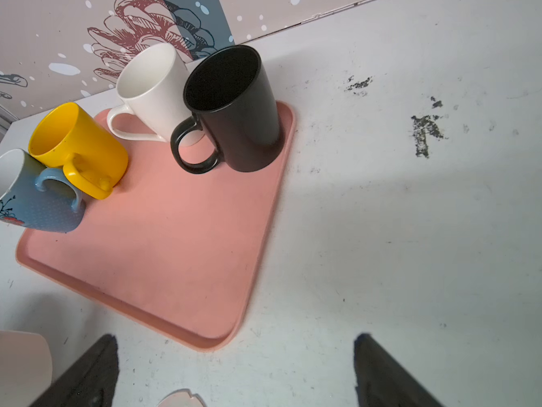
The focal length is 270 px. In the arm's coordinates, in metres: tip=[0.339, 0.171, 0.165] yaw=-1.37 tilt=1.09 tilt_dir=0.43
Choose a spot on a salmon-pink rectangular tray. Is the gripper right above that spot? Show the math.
Salmon-pink rectangular tray: at (160, 255)
Spot straight below the gripper: (312, 366)
Error right in the picture: about -0.154 m
Error up in the picture: about 0.106 m
Picture right, in the arm's axes = (cos(yaw), sin(yaw)) = (cos(-1.37), sin(-1.37)) = (0.199, -0.980)
Picture up, in the arm's axes = (-sin(yaw), cos(yaw)) = (0.980, 0.199)
Move = error right * picture right + error up * picture up = -0.154 * (0.199, -0.980) + 0.106 * (0.980, 0.199) = (0.073, 0.172) m
Target = tip + move = (0.339, 0.171) + (0.073, 0.172) = (0.412, 0.343) m
Length of the move = sqrt(0.073^2 + 0.172^2) = 0.187 m
Lined up (within 0.02 m)? 0.187 >= 0.02, so no
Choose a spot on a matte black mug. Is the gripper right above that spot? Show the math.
Matte black mug: at (227, 91)
Spot straight below the gripper: (312, 366)
Error right in the picture: about -0.041 m
Error up in the picture: about 0.243 m
Picture right, in the arm's axes = (cos(yaw), sin(yaw)) = (cos(-1.37), sin(-1.37)) = (0.199, -0.980)
Picture up, in the arm's axes = (-sin(yaw), cos(yaw)) = (0.980, 0.199)
Move = error right * picture right + error up * picture up = -0.041 * (0.199, -0.980) + 0.243 * (0.980, 0.199) = (0.230, 0.089) m
Target = tip + move = (0.339, 0.171) + (0.230, 0.089) = (0.569, 0.260) m
Length of the move = sqrt(0.230^2 + 0.089^2) = 0.247 m
Lined up (within 0.02 m)? 0.247 >= 0.02, so no
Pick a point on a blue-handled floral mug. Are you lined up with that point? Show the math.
Blue-handled floral mug: at (24, 194)
Spot straight below the gripper: (312, 366)
Error right in the picture: about -0.287 m
Error up in the picture: about 0.165 m
Picture right, in the arm's axes = (cos(yaw), sin(yaw)) = (cos(-1.37), sin(-1.37)) = (0.199, -0.980)
Picture up, in the arm's axes = (-sin(yaw), cos(yaw)) = (0.980, 0.199)
Move = error right * picture right + error up * picture up = -0.287 * (0.199, -0.980) + 0.165 * (0.980, 0.199) = (0.105, 0.314) m
Target = tip + move = (0.339, 0.171) + (0.105, 0.314) = (0.444, 0.485) m
Length of the move = sqrt(0.105^2 + 0.314^2) = 0.331 m
Lined up (within 0.02 m)? 0.331 >= 0.02, so no
